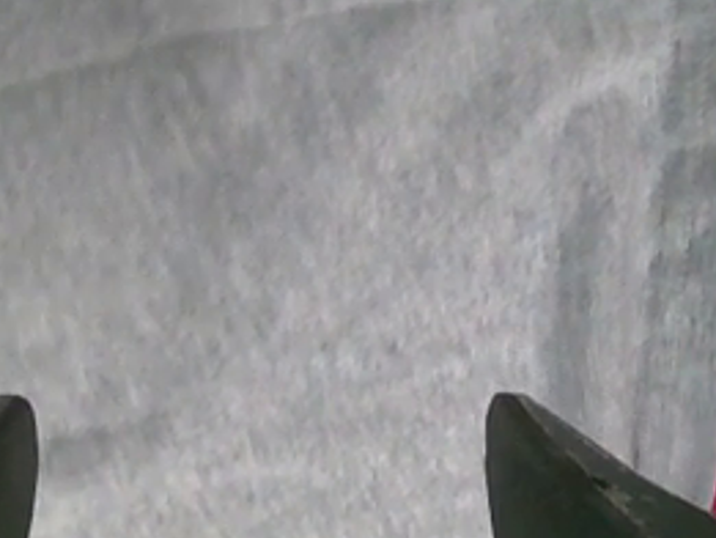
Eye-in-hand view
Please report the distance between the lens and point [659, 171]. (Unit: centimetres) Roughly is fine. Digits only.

23

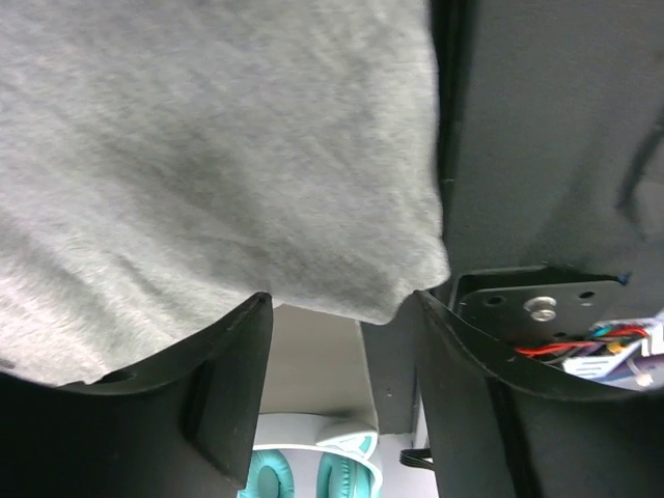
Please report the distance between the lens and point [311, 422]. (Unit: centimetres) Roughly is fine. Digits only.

34

